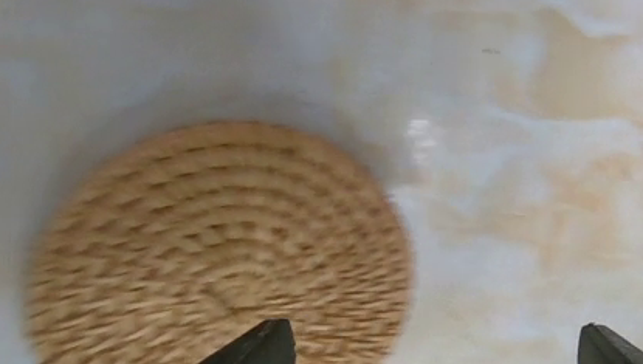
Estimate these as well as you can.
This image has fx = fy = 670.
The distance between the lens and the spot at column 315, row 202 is 0.175 metres.
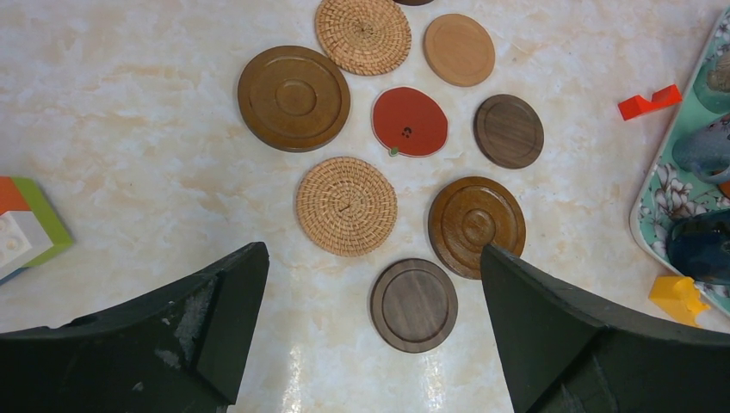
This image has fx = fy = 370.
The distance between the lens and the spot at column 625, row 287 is 0.434 metres.
